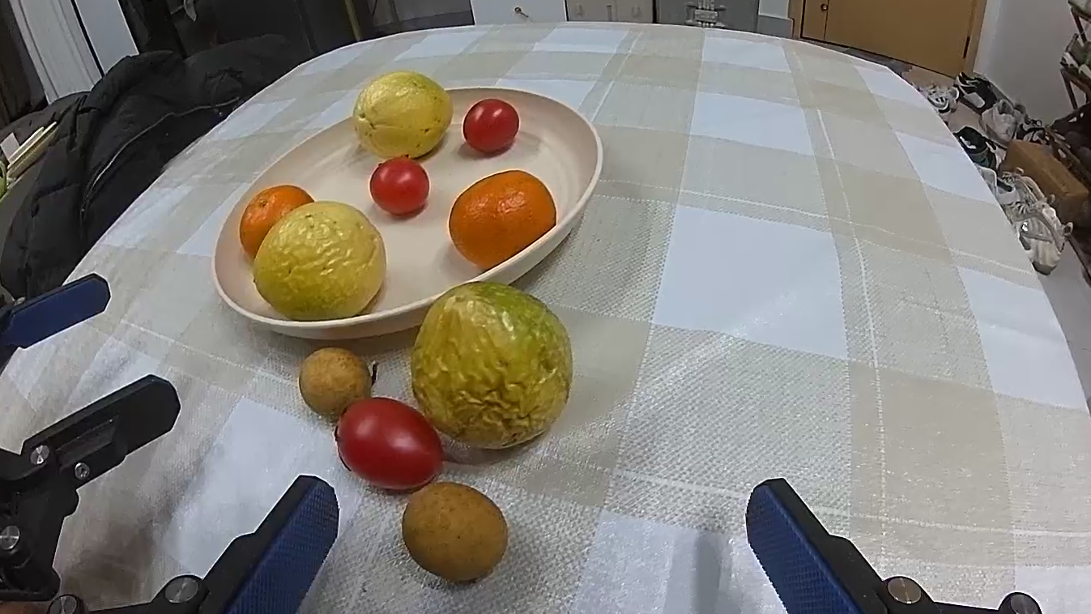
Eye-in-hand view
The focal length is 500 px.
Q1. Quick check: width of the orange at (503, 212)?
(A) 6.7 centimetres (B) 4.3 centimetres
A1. (B) 4.3 centimetres

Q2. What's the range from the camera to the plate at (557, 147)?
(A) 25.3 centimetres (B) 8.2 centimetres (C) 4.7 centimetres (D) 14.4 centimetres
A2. (A) 25.3 centimetres

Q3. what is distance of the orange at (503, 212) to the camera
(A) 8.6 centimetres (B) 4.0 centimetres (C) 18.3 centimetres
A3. (C) 18.3 centimetres

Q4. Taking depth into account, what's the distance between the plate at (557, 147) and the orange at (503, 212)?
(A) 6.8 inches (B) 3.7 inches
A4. (B) 3.7 inches

